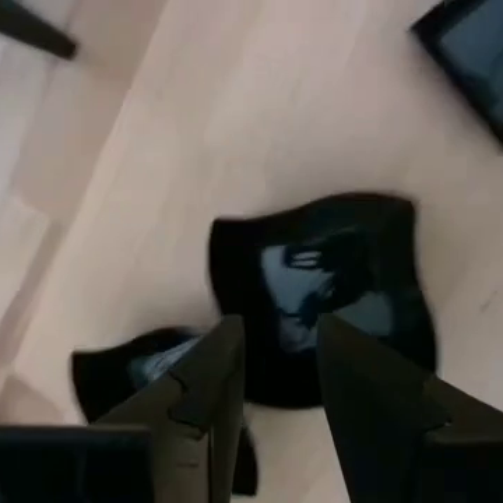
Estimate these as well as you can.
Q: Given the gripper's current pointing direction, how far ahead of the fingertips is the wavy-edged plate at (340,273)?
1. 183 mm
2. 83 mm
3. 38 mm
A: 2.
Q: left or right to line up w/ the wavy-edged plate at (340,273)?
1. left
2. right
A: 2.
